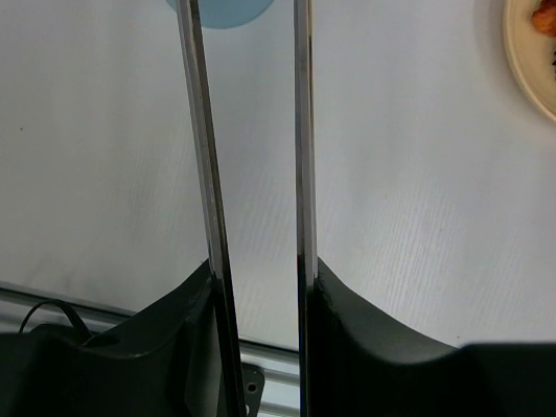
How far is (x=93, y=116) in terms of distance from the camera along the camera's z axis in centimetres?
32.6

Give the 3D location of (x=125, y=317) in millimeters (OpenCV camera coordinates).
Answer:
(-130, 93, 343)

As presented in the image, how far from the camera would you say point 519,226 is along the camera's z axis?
1.180 feet

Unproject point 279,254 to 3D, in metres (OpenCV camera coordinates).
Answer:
(0.001, 0.039, 0.347)

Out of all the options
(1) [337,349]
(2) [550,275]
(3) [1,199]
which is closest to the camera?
(1) [337,349]

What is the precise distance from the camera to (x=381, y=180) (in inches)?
13.69

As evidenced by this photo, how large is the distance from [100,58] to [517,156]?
35.8 centimetres

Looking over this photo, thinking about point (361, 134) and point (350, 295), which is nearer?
point (350, 295)

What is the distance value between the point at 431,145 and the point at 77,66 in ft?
0.98

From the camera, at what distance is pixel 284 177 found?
34.2 centimetres

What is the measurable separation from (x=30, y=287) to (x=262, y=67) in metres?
0.27

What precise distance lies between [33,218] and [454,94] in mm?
366

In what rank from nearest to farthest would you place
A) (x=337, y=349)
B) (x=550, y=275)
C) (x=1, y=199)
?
(x=337, y=349) → (x=1, y=199) → (x=550, y=275)

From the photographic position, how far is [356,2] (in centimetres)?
33.4

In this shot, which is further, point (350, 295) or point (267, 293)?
point (267, 293)

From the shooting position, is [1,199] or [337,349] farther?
[1,199]

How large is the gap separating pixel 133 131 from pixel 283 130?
0.12 meters

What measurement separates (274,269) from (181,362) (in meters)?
0.27

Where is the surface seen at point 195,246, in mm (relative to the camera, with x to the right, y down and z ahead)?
(-69, 32, 341)

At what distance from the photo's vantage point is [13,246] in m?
0.33

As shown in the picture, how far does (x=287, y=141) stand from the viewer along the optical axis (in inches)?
13.36

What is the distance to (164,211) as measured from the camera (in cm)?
33.7

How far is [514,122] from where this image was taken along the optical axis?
1.154 feet
